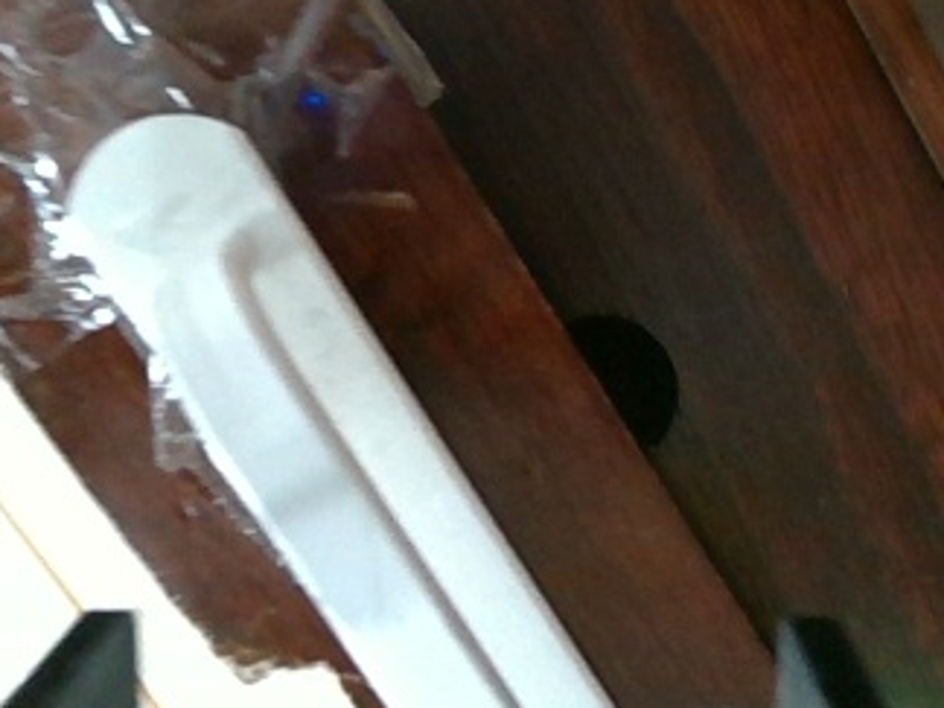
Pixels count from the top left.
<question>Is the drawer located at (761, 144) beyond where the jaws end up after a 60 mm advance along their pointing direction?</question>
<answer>yep</answer>
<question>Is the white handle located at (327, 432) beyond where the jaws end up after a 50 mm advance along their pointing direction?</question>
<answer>nope</answer>
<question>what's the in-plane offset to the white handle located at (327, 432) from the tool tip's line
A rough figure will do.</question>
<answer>23 mm to the left and 10 mm up</answer>
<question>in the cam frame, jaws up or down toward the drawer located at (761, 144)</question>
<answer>up</answer>
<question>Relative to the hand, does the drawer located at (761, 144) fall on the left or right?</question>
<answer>right</answer>
